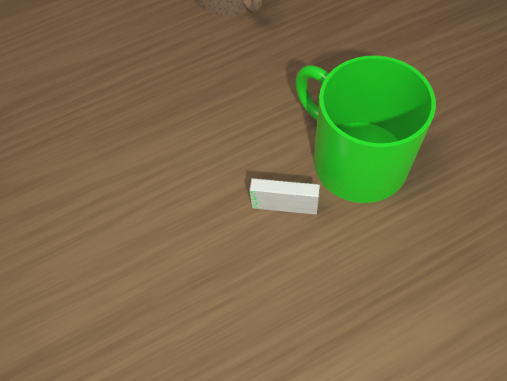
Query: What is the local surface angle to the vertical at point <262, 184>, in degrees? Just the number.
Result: 89
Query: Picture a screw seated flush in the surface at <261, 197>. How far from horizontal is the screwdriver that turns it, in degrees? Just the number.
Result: 0
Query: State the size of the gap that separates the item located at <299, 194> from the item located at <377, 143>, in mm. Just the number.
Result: 16
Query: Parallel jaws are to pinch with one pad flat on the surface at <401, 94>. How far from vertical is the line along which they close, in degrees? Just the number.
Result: 90
